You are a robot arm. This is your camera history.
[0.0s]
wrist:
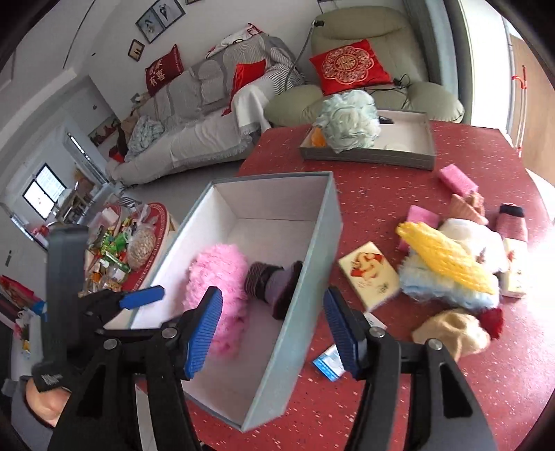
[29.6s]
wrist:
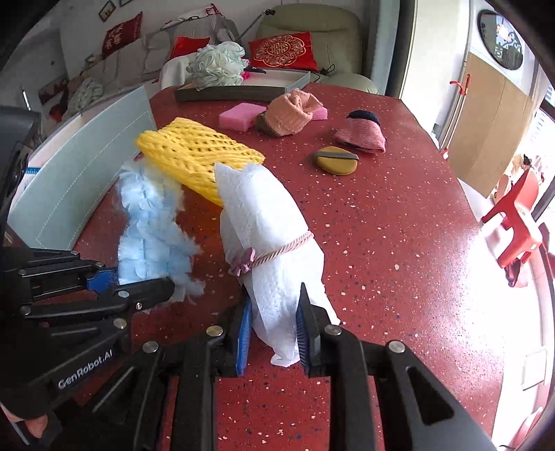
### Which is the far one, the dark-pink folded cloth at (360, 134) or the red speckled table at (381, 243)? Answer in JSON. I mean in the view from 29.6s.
{"answer": "dark-pink folded cloth"}

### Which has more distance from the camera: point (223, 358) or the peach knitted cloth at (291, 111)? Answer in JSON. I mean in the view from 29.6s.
{"answer": "peach knitted cloth at (291, 111)"}

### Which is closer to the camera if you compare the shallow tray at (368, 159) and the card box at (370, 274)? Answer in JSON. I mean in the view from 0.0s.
{"answer": "card box"}

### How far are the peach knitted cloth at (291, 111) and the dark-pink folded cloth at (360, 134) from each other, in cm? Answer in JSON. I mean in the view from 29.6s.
{"answer_cm": 9.3}

